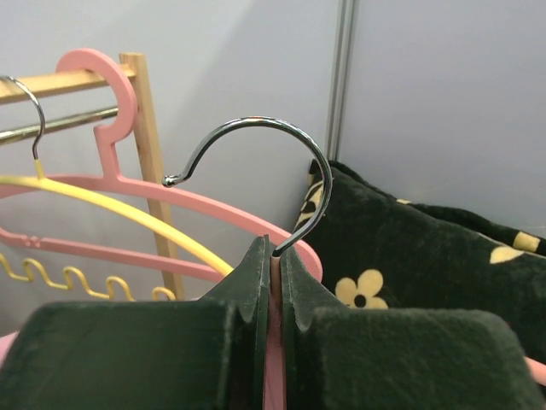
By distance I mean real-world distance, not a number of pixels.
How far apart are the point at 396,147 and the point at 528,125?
0.805ft

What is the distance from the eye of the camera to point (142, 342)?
0.103 ft

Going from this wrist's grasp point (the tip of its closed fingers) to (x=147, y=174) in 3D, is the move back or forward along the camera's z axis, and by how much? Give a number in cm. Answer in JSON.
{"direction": "forward", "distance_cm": 21.7}

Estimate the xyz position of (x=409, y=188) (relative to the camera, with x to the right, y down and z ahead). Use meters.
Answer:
(0.299, -0.045, 0.758)

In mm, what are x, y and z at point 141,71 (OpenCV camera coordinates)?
(-128, -128, 309)

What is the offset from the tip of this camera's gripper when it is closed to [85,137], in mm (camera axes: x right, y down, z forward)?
(-270, -117, 316)

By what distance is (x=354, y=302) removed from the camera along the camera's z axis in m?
0.602

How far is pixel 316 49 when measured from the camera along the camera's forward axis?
704 mm

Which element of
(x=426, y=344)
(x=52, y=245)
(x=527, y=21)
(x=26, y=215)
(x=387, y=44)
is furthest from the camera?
(x=387, y=44)

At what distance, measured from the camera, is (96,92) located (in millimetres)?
455

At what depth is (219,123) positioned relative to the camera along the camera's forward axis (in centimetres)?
61.3

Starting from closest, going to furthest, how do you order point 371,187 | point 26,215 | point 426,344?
point 426,344
point 26,215
point 371,187

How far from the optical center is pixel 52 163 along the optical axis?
44.8 centimetres

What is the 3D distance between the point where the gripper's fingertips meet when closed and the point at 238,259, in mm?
659

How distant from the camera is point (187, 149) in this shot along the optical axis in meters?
0.586

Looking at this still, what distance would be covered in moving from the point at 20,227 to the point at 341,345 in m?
0.554

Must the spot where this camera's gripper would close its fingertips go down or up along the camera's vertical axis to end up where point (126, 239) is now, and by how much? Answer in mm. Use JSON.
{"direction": "down", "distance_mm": 36}

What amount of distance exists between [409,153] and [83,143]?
622mm

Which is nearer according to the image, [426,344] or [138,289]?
[426,344]

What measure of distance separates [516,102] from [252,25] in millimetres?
474

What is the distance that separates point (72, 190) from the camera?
10.41 inches

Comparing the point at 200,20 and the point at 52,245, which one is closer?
the point at 52,245

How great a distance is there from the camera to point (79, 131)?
457mm

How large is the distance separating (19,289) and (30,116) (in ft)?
0.824

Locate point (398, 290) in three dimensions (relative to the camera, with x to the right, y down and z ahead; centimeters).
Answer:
(20.4, 14.0, 56.2)

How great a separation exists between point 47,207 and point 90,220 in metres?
0.063
